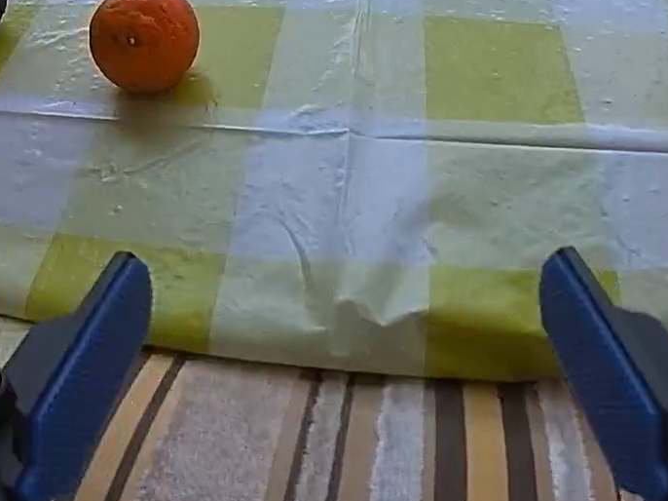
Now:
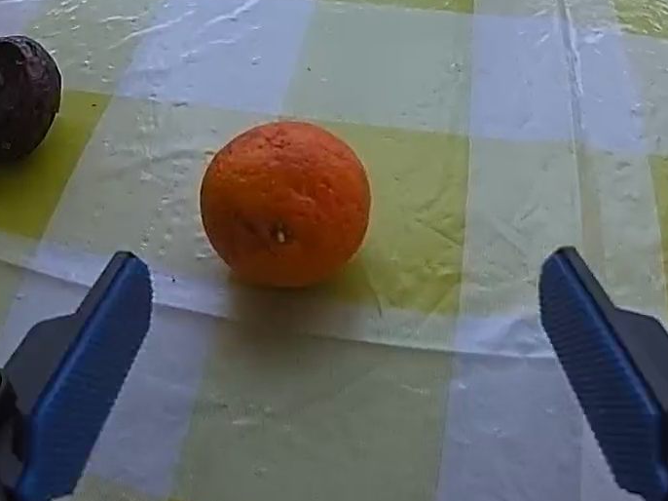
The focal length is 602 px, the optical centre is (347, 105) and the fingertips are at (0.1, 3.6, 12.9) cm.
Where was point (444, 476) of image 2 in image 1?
[240, 207]
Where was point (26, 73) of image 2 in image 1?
out of view
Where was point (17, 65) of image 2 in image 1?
out of view
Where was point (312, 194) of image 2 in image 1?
[152, 15]
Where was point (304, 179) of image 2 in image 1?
[147, 7]
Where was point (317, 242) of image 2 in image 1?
[156, 45]
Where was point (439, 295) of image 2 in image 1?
[248, 98]
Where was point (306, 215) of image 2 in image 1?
[148, 27]
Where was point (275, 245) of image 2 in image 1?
[129, 47]
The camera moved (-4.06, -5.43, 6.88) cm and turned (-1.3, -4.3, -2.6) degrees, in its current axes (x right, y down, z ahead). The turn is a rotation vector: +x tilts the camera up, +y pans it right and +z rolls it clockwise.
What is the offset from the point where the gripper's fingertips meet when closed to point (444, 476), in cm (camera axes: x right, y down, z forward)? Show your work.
In image 1: (240, 207)
Lens distortion: too large to triangulate
Depth by eye ≈ 11.0 cm
Right of the camera ≈ 2.1 cm
Down from the camera ≈ 7.9 cm
Offset = (right, down, depth) - fingertips = (2.1, 7.9, 11.0) - (0.1, 3.6, 12.9) = (2.0, 4.3, -1.9) cm
Would closing now pinch that exact spot? no
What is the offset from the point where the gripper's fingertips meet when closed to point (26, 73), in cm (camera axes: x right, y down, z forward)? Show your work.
In image 1: out of view, so can't triangulate
Depth by eye ≈ 16.0 cm
Right of the camera ≈ -9.5 cm
Down from the camera ≈ -0.9 cm
Offset = (right, down, depth) - fingertips = (-9.5, -0.9, 16.0) - (0.1, 3.6, 12.9) = (-9.6, -4.5, 3.1) cm
Would closing now pinch that exact spot? no
